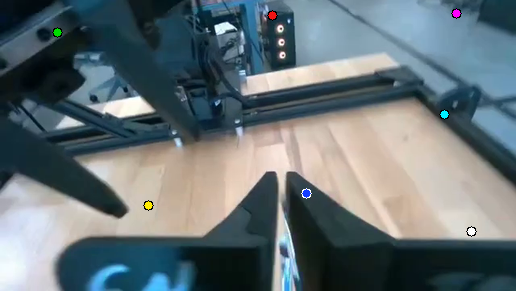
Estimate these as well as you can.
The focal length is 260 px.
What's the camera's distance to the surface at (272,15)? 1928 millimeters.
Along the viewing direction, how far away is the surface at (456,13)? 2841 millimeters.
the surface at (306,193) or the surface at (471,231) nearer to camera The surface at (306,193).
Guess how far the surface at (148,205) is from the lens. 352 millimeters.
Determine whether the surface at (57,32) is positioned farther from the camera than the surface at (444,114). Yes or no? No.
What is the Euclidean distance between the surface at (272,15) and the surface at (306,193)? 2090 millimeters.
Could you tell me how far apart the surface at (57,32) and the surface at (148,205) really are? 281 millimeters.
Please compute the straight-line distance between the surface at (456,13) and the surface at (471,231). 3564 millimeters.
